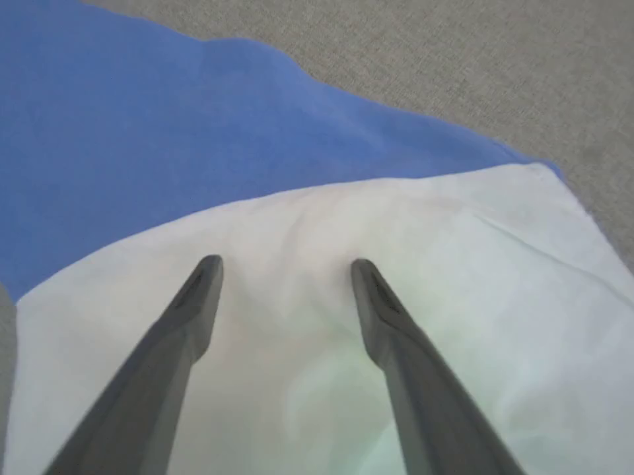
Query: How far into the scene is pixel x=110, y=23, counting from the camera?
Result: around 5.1 inches
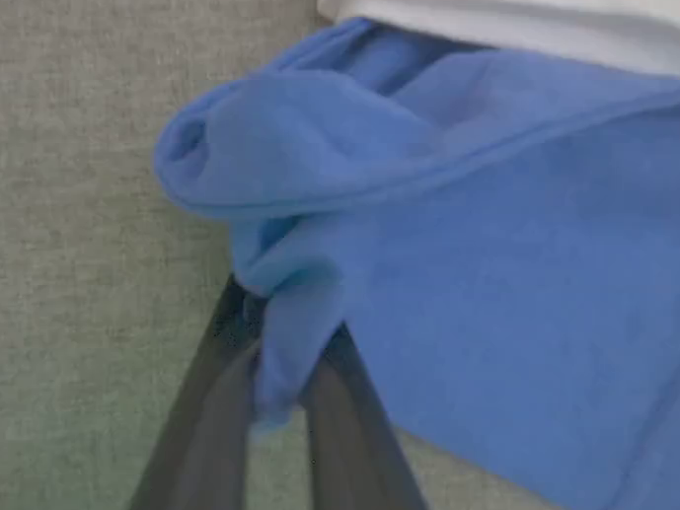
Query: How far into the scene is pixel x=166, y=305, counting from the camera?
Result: around 4.0 inches
